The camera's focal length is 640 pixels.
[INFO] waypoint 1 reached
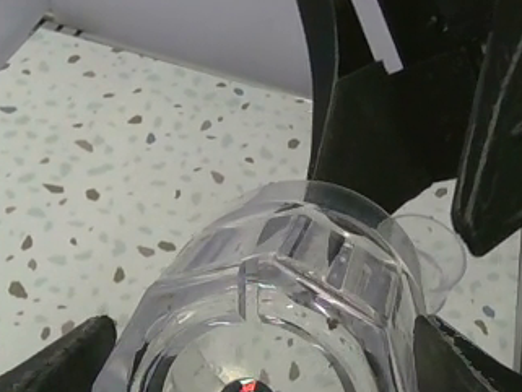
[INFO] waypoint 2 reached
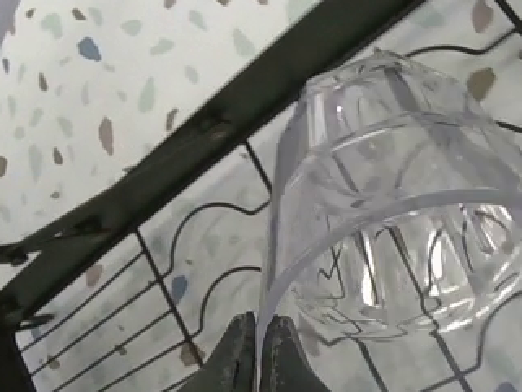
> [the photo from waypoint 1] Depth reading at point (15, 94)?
The depth is 835 mm.
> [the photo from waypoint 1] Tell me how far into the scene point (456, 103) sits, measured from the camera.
Depth: 241 mm.
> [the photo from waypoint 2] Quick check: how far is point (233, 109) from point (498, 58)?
Around 111 mm, point to point.
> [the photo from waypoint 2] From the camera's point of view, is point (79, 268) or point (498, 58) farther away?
That's point (79, 268).
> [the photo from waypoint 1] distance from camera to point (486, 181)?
I'd say 165 mm.
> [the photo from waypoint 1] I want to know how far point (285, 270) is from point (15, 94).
Looks like 794 mm.
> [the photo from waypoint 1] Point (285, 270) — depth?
It's roughly 122 mm from the lens.
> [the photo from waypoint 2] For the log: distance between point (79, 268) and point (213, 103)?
The distance is about 169 mm.
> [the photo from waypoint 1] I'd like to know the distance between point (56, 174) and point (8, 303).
Best guess: 173 mm.
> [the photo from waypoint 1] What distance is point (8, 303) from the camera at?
About 642 mm.
